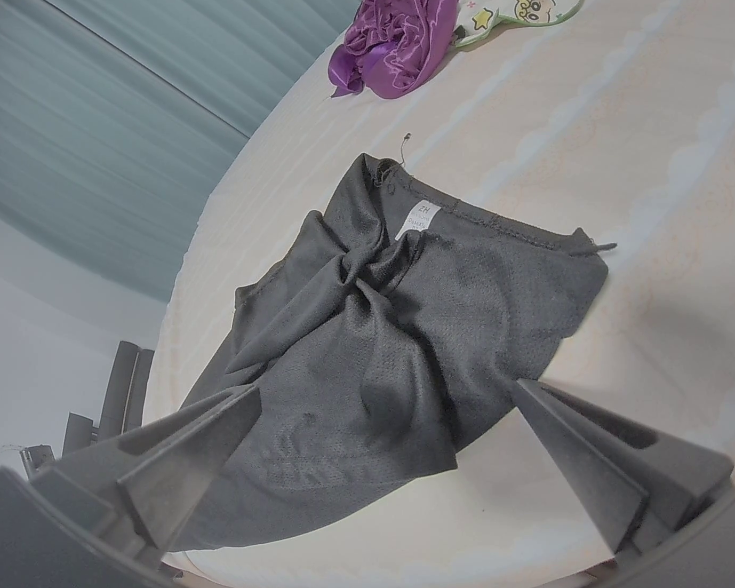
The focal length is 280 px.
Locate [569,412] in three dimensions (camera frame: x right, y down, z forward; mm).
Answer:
(56, 35, 65)

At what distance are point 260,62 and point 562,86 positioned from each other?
5.231 feet

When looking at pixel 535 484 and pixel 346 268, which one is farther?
pixel 346 268

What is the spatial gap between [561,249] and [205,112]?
1757mm

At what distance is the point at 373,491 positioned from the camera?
0.386ft

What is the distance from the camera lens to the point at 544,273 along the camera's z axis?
96 mm

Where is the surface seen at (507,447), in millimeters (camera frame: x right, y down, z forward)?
(52, 60, 93)

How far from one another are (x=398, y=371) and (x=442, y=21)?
0.963ft

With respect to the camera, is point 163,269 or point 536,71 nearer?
point 536,71

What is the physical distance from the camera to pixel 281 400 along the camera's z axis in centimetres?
17.7

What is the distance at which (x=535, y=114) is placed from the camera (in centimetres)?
12.8

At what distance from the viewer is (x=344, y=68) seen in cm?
31.3

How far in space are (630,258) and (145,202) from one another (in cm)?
214.8

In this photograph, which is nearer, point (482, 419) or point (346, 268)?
point (482, 419)

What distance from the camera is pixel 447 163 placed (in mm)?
169

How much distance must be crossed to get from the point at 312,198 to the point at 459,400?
266 mm

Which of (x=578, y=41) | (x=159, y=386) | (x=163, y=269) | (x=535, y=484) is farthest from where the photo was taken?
(x=163, y=269)

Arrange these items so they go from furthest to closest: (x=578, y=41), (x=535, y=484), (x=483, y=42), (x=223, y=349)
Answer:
(x=223, y=349), (x=483, y=42), (x=578, y=41), (x=535, y=484)

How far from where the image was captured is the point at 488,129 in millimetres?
151

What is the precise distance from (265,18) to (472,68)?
1498mm

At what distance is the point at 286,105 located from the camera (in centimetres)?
79.1

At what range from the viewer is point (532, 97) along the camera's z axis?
0.133m

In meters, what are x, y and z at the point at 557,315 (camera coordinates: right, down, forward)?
(0.070, 0.010, 0.090)
